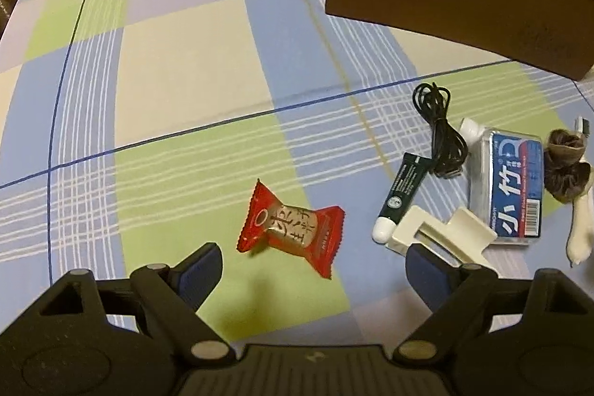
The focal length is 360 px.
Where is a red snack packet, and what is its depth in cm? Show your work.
Pixel: (311, 234)
Endpoints: (247, 215), (339, 243)
Size in pixels = √((339 − 247)² + (243 − 215)²) = 96 px
Real size ≈ 6.4 cm
Depth = focal length × real size / size in pixels = 360 × 6.4 / 96 = 24.0 cm
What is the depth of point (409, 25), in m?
0.36
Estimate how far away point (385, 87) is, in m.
0.32
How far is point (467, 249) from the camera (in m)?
0.22
